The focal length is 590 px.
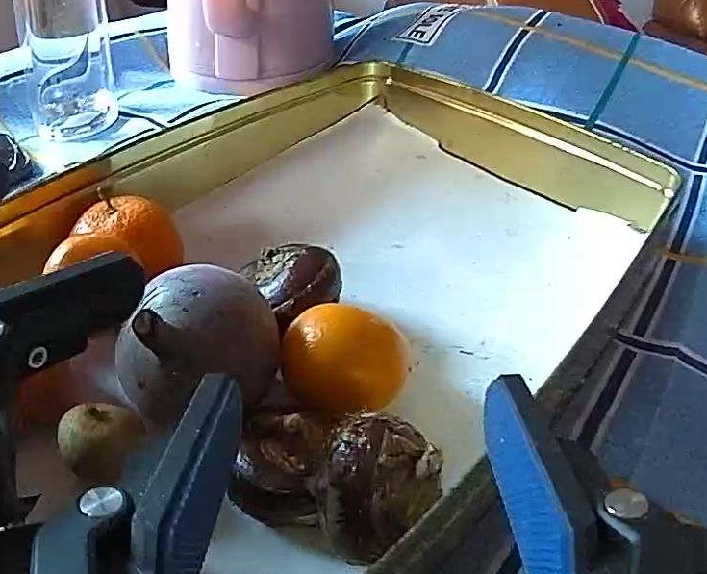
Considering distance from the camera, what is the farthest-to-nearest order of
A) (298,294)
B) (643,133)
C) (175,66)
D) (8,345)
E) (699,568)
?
(175,66), (643,133), (298,294), (8,345), (699,568)

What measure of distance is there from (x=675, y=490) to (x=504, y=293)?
0.110m

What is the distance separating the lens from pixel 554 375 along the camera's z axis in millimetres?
147

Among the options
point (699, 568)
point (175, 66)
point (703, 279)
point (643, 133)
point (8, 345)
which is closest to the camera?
point (699, 568)

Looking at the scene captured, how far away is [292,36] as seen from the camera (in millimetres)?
411

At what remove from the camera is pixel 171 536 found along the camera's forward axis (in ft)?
0.247

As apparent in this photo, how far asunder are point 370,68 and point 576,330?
0.197 m

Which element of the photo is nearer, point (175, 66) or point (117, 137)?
point (117, 137)

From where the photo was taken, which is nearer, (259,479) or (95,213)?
(259,479)

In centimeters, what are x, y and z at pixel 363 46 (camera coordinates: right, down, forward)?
(0.8, -19.6, 45.5)

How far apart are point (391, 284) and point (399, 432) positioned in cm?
10.8

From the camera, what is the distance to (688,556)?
0.065 meters

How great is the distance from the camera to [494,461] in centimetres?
10.9

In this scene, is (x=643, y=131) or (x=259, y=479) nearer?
(x=259, y=479)

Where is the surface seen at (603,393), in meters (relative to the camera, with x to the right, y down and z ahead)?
(0.095, 0.042, 0.209)

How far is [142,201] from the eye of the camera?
0.730 feet

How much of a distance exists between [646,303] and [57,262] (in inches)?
9.75

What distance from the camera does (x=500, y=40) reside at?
402mm

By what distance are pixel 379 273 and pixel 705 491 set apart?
158 millimetres

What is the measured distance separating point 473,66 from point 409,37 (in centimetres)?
6.3

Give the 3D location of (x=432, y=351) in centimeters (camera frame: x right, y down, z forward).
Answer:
(2.9, 2.4, 21.9)

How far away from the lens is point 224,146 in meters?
0.284

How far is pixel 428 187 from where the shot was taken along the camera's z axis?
0.307 meters
